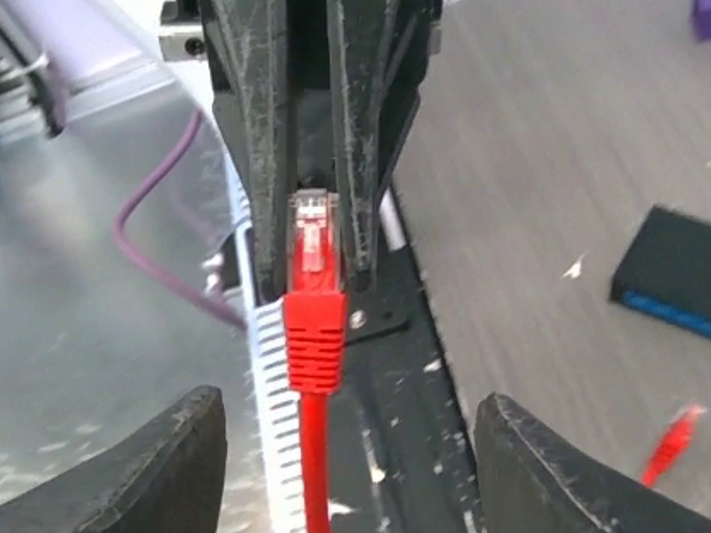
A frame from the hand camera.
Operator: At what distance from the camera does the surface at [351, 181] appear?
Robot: 0.154 m.
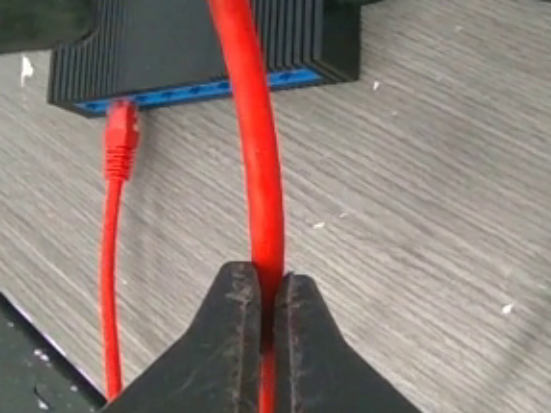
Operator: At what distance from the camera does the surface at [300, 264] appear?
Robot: 0.317 m.
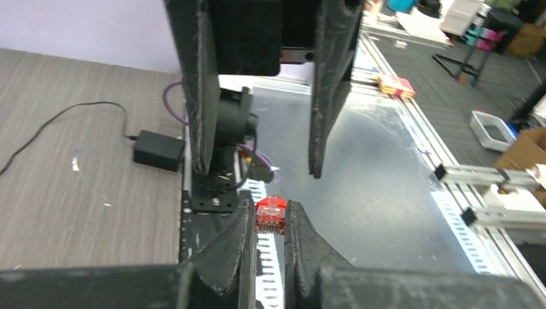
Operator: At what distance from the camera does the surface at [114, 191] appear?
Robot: 0.503 m.
